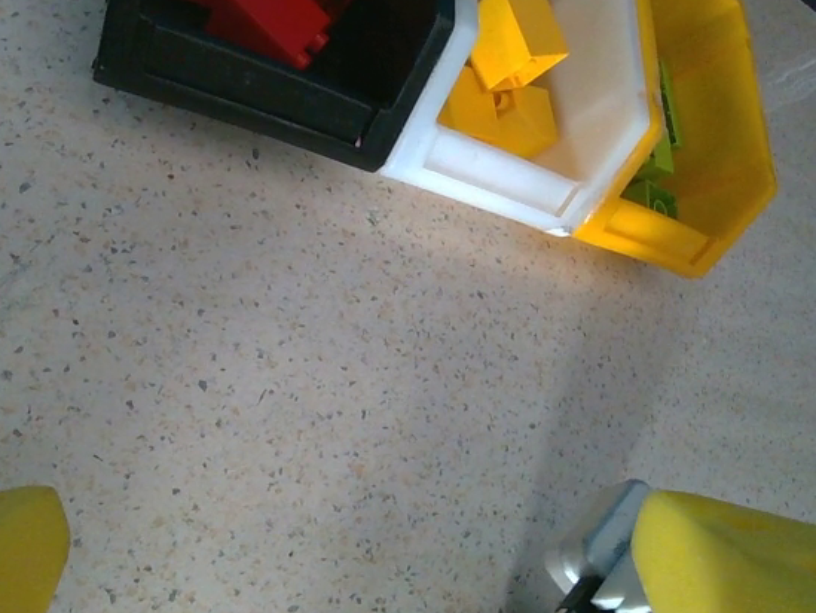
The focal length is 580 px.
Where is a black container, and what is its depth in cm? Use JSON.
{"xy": [342, 107], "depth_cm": 23.5}
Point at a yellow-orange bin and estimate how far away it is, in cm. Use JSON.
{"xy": [721, 182], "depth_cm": 35.5}
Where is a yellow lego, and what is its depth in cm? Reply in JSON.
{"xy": [520, 43], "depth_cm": 26.6}
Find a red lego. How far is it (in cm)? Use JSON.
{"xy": [262, 14], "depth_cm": 23.5}
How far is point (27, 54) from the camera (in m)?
0.219
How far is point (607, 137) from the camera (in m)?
0.290
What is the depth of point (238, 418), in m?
0.228
